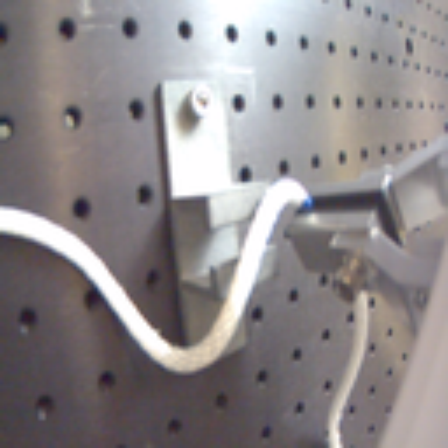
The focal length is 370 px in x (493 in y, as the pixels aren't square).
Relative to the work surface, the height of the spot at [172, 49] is 0.0 centimeters.
